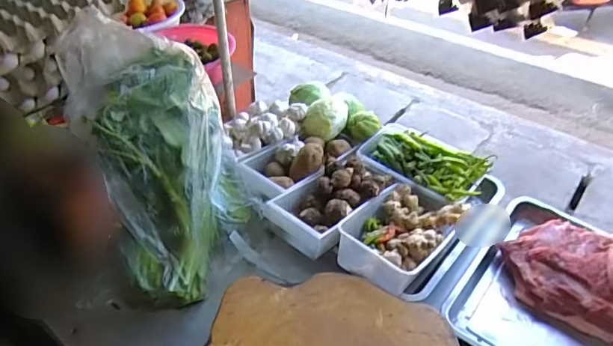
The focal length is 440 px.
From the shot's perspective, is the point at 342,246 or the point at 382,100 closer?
the point at 342,246

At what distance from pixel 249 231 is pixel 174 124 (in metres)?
0.254

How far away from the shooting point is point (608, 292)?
0.731m

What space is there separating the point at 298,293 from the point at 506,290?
40.3 cm

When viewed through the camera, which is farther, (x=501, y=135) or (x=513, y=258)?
(x=501, y=135)

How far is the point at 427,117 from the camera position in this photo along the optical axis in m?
2.579

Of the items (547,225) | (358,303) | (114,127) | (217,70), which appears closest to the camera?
(358,303)

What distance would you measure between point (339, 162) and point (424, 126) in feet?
5.780

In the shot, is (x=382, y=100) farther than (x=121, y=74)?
Yes

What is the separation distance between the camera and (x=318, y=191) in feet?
2.847

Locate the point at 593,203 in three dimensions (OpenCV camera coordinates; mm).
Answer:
(1359, 143, 2097)

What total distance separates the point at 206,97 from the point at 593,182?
2055 mm

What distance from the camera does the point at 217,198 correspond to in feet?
2.764

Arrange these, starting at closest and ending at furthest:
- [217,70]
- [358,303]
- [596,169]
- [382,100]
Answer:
1. [358,303]
2. [217,70]
3. [596,169]
4. [382,100]

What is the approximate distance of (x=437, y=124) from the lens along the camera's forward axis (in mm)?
2539

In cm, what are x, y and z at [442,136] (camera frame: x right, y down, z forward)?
(77.3, -20.6, 251.3)

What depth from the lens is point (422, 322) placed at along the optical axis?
0.677 m

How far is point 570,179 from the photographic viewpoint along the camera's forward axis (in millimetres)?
2051

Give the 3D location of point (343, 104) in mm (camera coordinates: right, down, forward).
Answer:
(87, -161, 1047)

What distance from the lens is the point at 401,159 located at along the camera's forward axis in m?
0.959

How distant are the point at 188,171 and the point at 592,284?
72.0cm

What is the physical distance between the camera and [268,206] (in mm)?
810

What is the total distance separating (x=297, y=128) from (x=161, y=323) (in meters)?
0.490
